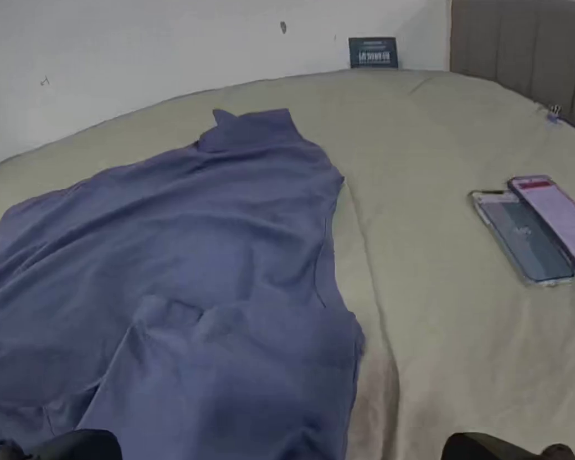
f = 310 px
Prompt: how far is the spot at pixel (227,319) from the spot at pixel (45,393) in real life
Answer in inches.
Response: about 6.8in

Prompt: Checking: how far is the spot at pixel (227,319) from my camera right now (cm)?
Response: about 22.1cm

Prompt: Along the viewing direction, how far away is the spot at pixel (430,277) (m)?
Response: about 0.250m

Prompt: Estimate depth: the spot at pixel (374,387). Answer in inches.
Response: about 7.2in

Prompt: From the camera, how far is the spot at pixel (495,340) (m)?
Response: about 0.194m

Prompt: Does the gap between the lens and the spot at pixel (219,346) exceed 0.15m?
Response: yes

